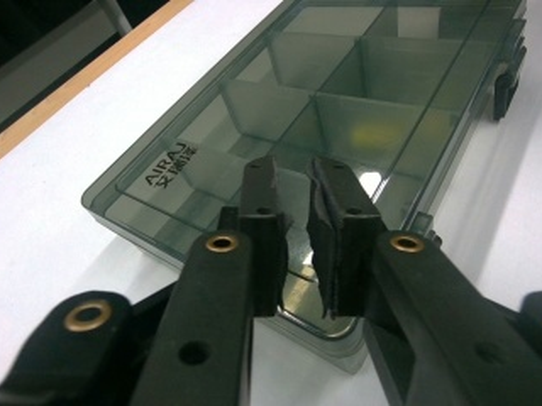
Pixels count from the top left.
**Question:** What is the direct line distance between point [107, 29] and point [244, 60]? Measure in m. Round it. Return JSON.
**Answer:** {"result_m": 1.73}

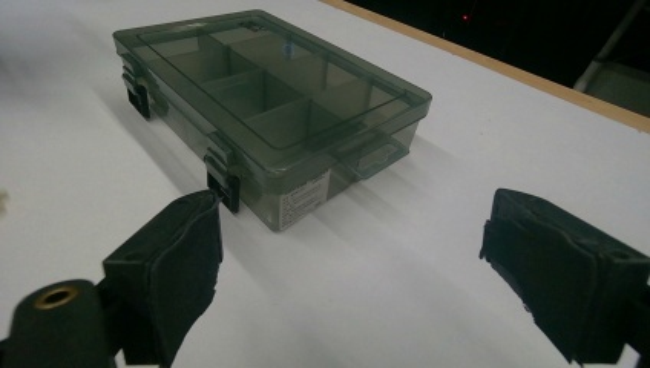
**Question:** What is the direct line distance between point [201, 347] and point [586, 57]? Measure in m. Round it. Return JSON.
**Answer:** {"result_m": 1.74}

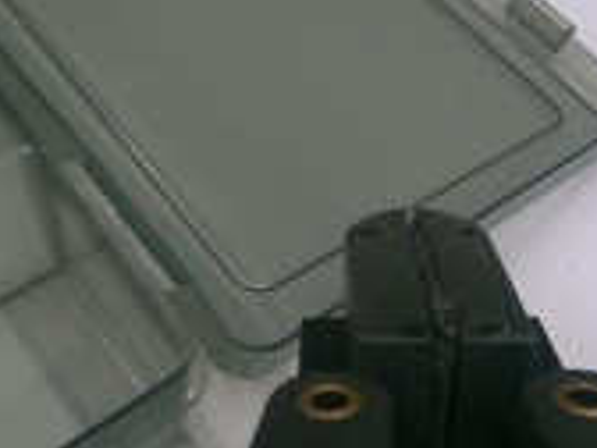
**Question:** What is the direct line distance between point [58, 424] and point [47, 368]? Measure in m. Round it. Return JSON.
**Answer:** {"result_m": 0.01}

